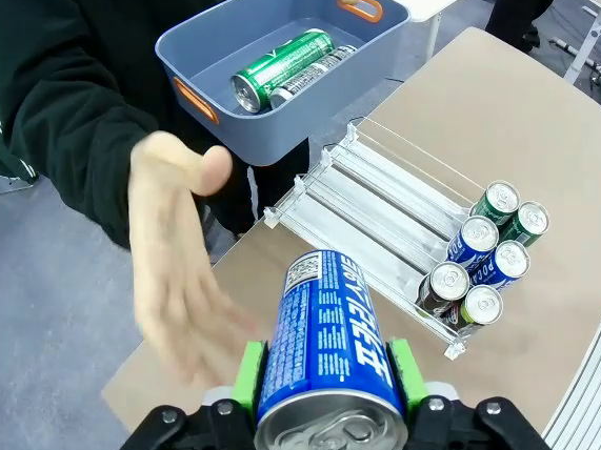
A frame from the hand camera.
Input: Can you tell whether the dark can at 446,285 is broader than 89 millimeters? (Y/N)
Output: N
